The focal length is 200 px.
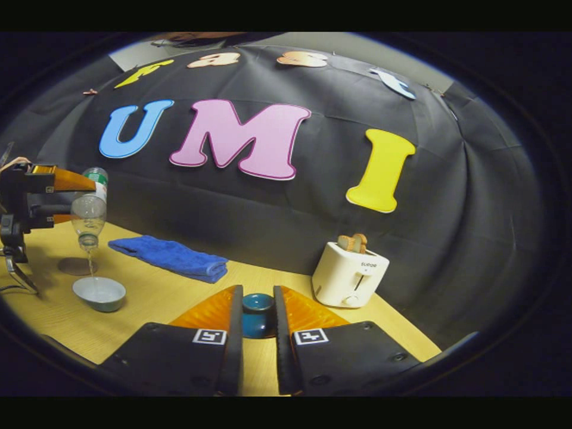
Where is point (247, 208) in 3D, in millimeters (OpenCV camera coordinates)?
(-114, -21, 557)

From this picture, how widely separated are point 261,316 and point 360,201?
52.2cm

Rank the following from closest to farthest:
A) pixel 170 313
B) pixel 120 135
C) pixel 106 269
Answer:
pixel 170 313, pixel 106 269, pixel 120 135

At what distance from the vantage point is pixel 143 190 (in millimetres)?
531

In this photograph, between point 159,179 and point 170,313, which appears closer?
point 170,313

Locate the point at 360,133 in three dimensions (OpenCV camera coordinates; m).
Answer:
(0.256, -0.300, 0.546)

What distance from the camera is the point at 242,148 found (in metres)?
0.528

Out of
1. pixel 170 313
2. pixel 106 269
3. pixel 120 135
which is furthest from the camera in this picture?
pixel 120 135

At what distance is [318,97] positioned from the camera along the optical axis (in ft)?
1.819

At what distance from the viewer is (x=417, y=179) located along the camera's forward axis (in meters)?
0.551

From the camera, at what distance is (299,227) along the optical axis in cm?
57.0

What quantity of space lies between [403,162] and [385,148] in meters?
0.085

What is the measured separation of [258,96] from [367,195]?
53.4 centimetres

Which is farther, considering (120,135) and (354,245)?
(120,135)

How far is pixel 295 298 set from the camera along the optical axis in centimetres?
12.0

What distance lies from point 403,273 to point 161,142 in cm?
102.1

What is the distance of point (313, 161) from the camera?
0.545m

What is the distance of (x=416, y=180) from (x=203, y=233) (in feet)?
2.513

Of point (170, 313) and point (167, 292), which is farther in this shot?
point (167, 292)

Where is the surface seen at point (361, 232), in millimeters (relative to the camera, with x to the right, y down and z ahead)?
(243, 63, 568)

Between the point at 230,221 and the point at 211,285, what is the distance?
0.241 metres

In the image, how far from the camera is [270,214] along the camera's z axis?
56.2 centimetres

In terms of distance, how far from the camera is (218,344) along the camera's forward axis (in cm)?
5.6
